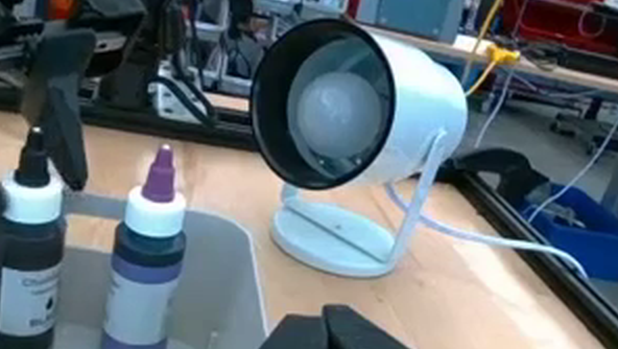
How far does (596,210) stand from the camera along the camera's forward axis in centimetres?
281.7

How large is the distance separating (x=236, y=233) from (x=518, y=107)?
4.413 m

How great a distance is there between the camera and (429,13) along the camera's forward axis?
2.305 metres

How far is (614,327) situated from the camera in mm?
507

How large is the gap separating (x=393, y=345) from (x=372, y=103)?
0.382 m

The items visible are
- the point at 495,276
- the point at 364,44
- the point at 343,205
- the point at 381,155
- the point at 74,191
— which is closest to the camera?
the point at 74,191

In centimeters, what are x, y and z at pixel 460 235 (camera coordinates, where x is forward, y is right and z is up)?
(57.5, 12.5, -5.1)

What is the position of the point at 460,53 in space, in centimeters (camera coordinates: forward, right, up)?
(229.7, 49.1, 39.4)

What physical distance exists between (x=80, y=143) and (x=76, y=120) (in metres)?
0.012

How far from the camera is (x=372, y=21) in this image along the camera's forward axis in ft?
7.521

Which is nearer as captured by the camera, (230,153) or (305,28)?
(305,28)

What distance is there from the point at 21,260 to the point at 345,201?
368 millimetres

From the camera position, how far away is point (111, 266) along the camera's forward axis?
31.8cm

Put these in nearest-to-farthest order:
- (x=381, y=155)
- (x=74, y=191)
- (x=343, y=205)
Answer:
1. (x=74, y=191)
2. (x=381, y=155)
3. (x=343, y=205)

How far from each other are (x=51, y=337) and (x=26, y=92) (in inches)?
4.82

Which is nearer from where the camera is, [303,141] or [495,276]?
[303,141]

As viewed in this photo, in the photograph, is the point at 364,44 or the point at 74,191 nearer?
the point at 74,191

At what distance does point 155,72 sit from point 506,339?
0.407m

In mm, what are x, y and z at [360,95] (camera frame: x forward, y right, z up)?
(462, 33, 52)

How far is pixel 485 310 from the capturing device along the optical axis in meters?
0.509

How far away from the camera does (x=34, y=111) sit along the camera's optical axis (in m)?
0.331

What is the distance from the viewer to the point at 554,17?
3922 mm

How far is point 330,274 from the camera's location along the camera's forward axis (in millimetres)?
497
